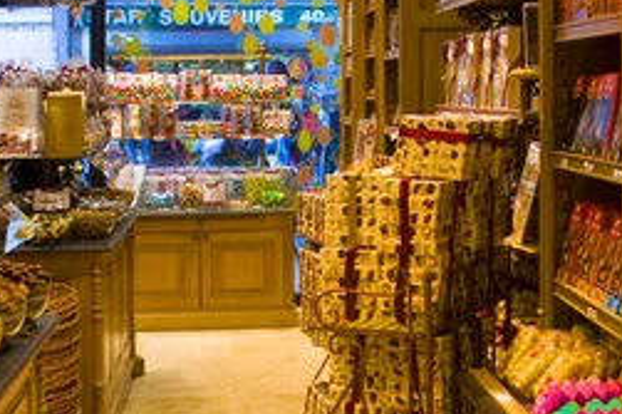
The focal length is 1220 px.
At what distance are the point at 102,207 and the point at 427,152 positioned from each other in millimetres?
3491

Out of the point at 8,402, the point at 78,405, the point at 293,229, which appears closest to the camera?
the point at 8,402

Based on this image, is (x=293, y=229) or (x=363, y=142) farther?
(x=293, y=229)

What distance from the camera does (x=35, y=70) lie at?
711cm

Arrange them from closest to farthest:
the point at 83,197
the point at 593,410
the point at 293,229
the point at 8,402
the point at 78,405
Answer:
the point at 593,410
the point at 8,402
the point at 78,405
the point at 83,197
the point at 293,229

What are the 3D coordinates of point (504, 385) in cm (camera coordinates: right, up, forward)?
(56, -51, 350)

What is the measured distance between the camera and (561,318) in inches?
142

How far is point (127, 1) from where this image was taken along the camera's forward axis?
1024cm

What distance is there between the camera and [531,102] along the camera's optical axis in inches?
162

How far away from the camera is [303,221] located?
5.06 m

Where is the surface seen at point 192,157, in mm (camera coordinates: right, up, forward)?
(-970, 404, 10004)

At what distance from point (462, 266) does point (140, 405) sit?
3837 millimetres

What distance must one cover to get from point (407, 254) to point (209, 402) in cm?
387

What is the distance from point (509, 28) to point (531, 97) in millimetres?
306

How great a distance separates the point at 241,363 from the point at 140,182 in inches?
57.6

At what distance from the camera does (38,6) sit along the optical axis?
9925 millimetres

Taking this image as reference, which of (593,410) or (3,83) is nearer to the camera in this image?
(593,410)

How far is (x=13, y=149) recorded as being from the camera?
609 cm

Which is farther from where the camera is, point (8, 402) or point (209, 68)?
point (209, 68)

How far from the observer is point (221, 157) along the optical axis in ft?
32.9

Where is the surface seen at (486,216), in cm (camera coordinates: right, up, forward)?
(57, -3, 397)

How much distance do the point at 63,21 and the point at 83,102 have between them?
4047mm

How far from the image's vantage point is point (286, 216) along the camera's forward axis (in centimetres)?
947
